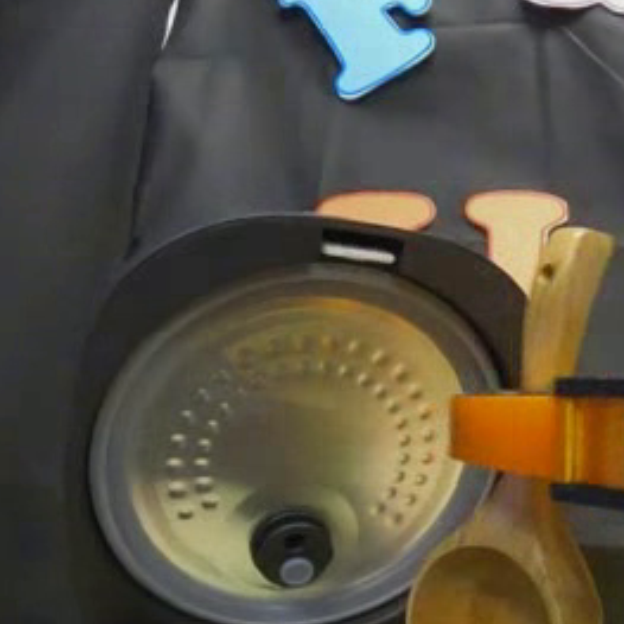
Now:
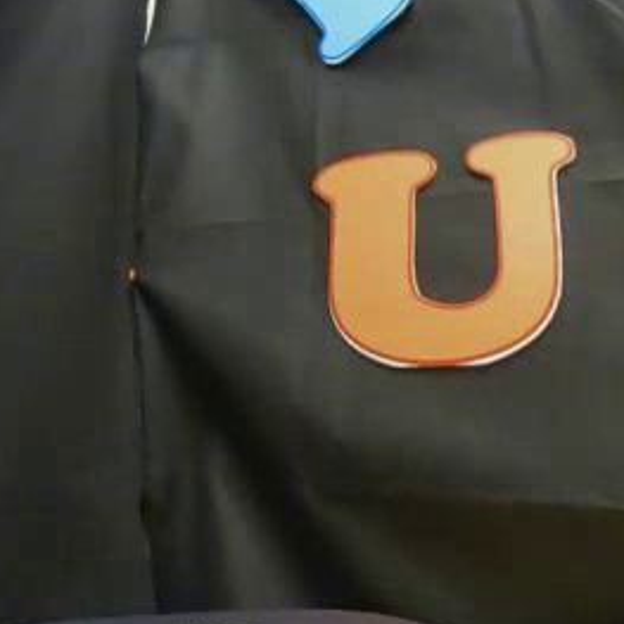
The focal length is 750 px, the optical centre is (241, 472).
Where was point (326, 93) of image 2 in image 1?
[336, 127]
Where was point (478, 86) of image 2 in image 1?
[485, 140]
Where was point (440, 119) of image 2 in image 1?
[444, 167]
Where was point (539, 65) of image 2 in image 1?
[547, 128]
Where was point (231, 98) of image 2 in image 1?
[242, 118]
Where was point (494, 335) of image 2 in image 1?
hidden
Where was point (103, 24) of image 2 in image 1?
[126, 28]
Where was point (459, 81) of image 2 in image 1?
[467, 133]
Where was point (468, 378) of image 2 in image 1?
hidden
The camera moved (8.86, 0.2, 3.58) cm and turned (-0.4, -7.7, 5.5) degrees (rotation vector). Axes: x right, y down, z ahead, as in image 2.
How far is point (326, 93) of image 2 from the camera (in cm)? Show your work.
Same point in image 1: (336, 127)
Lens distortion: too large to triangulate
Depth by eye ~ 84.3 cm
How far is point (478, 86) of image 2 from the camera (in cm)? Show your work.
Same point in image 1: (485, 140)
Lens distortion: too large to triangulate
Depth by eye ~ 71.2 cm
